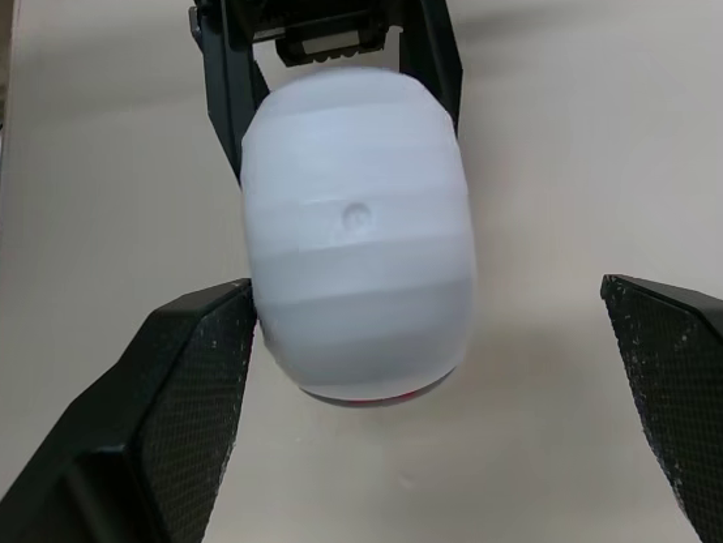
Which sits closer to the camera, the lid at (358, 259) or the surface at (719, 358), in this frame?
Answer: surface at (719, 358)
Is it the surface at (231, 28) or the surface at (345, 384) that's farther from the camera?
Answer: surface at (231, 28)
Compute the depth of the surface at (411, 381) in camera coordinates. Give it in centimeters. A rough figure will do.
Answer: 9
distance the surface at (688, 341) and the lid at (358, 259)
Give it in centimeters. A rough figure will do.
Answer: 5
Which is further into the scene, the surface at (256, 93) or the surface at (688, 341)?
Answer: surface at (256, 93)
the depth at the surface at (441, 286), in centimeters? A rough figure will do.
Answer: 9
